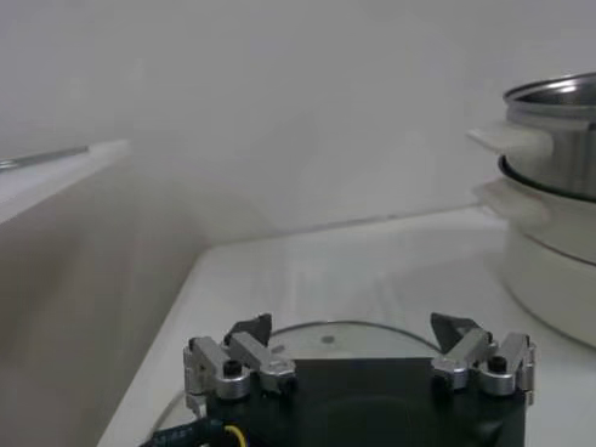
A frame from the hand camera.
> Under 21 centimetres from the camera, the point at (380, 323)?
no
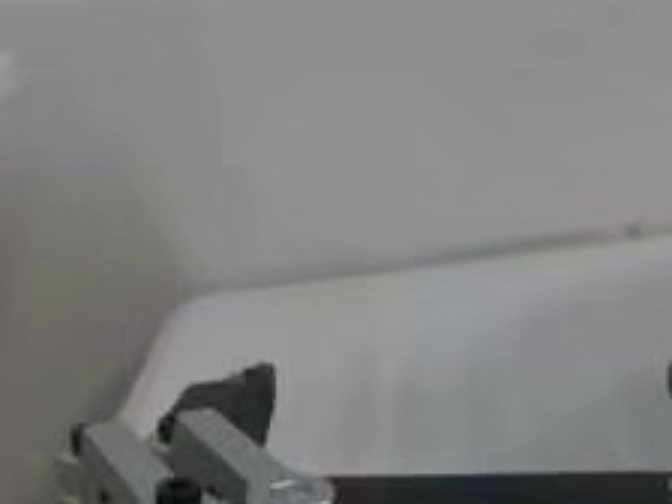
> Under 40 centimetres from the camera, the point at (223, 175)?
no
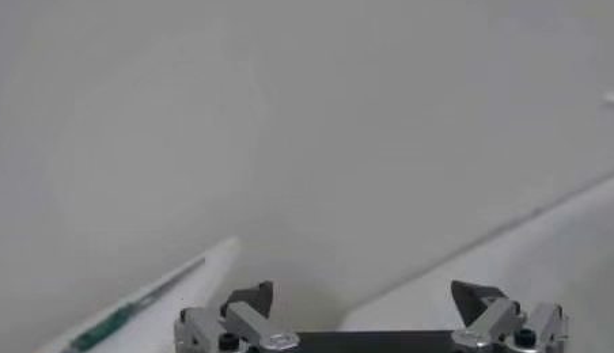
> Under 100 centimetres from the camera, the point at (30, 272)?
yes
